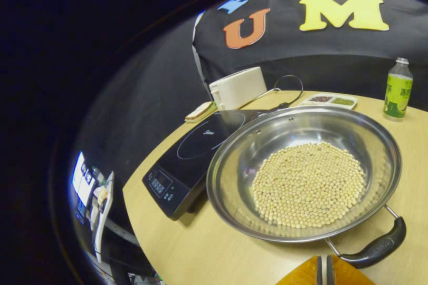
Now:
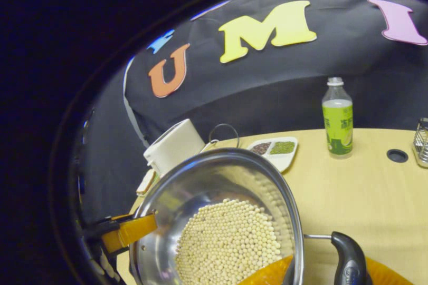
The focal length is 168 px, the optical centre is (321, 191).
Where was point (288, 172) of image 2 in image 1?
hidden
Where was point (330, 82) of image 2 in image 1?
[398, 60]
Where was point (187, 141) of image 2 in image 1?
[253, 84]
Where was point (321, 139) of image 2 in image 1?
[378, 106]
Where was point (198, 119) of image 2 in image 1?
[266, 70]
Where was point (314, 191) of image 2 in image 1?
hidden
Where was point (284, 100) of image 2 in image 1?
[351, 70]
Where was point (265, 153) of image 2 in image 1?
[327, 103]
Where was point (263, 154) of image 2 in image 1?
[324, 104]
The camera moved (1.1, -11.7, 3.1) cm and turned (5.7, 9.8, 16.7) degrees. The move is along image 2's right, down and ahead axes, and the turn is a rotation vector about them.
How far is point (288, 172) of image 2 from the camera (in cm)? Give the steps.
In image 1: hidden, so can't triangulate
Depth ≈ 39.2 cm
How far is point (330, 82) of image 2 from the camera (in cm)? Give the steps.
In image 1: (398, 60)
Lens distortion: too large to triangulate
Depth ≈ 26.7 cm
